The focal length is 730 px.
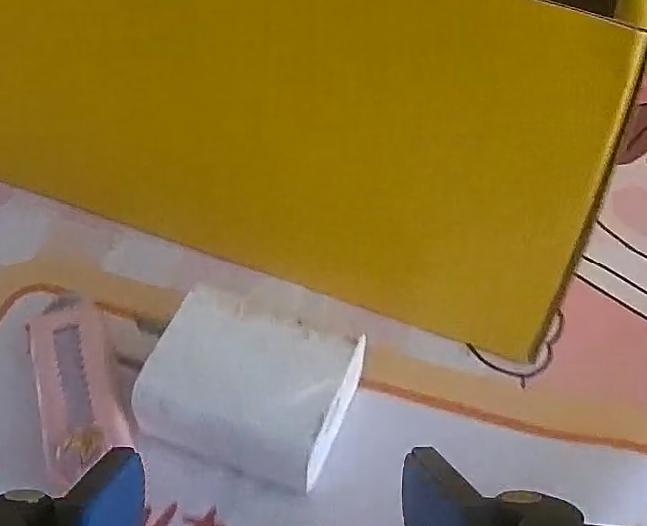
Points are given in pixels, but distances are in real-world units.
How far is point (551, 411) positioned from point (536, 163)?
84 millimetres

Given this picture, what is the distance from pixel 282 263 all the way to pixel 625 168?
0.152m

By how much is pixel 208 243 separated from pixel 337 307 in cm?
4.8

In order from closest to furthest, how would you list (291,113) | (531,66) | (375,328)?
(531,66), (291,113), (375,328)

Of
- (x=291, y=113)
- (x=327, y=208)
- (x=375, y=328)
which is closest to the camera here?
(x=291, y=113)

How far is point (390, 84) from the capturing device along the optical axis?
0.167 meters

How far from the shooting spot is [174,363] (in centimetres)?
19.1

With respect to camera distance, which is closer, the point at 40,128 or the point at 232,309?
the point at 232,309

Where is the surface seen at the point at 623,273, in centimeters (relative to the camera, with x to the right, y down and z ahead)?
(10.7, 0.3, 24.9)

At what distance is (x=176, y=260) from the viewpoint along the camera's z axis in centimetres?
24.9

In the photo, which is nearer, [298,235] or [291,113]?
[291,113]

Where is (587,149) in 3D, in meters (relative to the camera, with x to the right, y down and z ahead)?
(0.059, -0.025, 0.158)

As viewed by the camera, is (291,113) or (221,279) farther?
(221,279)

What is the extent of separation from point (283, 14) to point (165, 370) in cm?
9.5

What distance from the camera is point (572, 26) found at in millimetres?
138

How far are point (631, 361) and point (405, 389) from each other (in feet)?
0.250

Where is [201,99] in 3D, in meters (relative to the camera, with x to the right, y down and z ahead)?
(-0.033, -0.044, 0.195)

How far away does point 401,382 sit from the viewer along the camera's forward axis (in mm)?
220

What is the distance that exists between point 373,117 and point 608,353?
0.376ft

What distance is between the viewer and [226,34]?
17.4 centimetres

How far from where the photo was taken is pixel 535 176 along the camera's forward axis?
170 mm

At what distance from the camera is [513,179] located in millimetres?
173

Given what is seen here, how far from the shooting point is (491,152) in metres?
0.170
